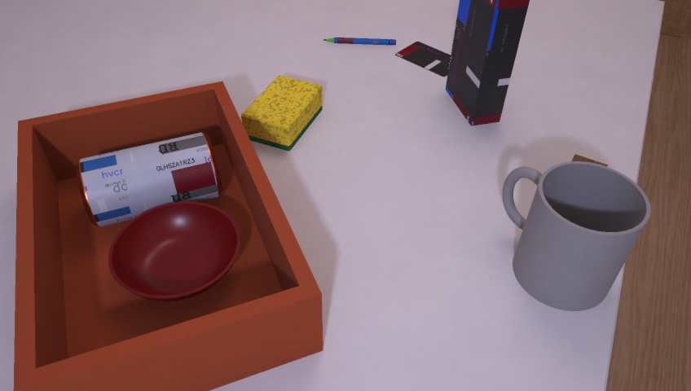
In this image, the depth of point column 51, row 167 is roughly 0.575 metres.
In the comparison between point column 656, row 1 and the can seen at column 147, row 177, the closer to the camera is the can seen at column 147, row 177.
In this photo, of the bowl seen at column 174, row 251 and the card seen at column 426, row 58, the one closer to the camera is the bowl.
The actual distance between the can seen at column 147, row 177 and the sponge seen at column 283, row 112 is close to 0.178 metres.
